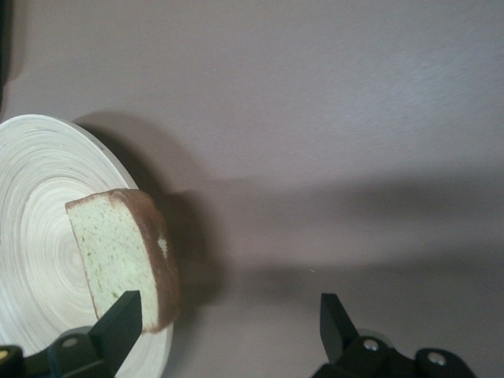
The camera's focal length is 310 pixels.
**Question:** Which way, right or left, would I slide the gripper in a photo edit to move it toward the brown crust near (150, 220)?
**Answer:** left

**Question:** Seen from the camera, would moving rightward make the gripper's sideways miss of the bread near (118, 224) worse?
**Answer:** yes

